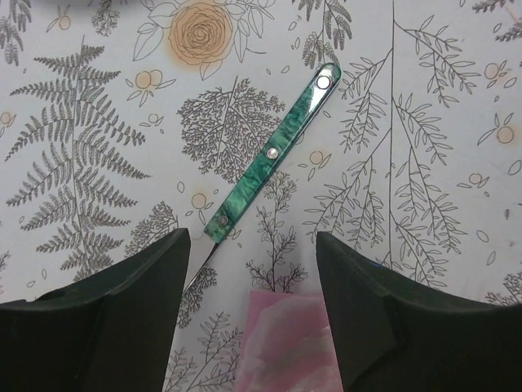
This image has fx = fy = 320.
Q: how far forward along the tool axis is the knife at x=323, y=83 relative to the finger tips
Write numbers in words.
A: eight centimetres
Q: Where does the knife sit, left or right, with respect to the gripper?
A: right
